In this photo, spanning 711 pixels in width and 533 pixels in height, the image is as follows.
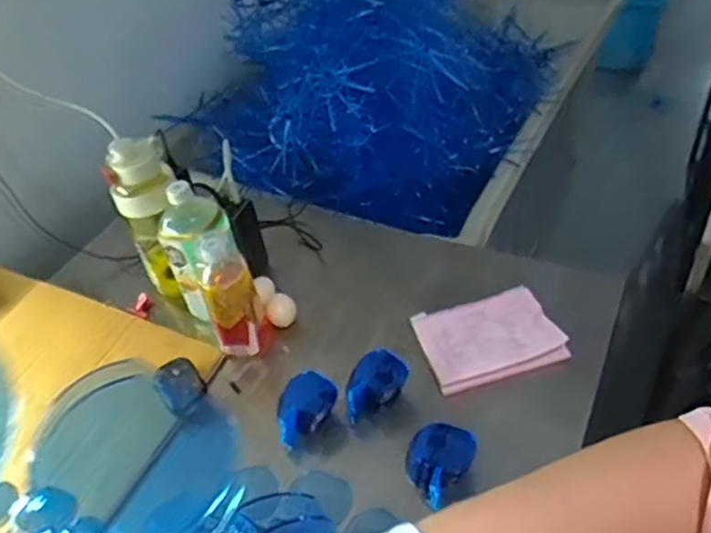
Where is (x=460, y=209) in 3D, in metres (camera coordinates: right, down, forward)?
(0.214, -0.116, 1.355)

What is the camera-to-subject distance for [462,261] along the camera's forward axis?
100.6 centimetres

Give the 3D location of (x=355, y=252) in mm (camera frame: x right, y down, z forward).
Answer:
(-1, -22, 1048)

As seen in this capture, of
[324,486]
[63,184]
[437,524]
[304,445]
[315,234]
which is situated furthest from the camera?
[63,184]

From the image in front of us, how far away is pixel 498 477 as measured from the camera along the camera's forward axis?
33.00 inches

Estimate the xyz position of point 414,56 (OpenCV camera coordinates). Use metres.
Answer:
(0.111, -0.392, 1.234)

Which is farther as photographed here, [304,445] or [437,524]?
[304,445]

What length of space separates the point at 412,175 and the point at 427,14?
0.301 metres

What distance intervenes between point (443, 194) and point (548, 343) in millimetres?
531

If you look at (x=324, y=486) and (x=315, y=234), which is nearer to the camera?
(x=324, y=486)

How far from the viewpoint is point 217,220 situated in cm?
89.8

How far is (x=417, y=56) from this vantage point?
4.060ft

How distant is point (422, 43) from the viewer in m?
1.238

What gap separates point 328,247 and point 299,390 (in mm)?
298

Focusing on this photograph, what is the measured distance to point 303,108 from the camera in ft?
4.126

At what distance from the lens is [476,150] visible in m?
1.331

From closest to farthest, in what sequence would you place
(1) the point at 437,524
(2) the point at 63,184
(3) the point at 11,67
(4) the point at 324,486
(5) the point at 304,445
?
(1) the point at 437,524, (4) the point at 324,486, (5) the point at 304,445, (2) the point at 63,184, (3) the point at 11,67

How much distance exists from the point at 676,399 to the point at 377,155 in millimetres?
675

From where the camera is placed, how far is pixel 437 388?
84.7 cm

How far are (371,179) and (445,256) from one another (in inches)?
14.24

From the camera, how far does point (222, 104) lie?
5.107ft

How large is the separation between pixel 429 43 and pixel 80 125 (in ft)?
2.156
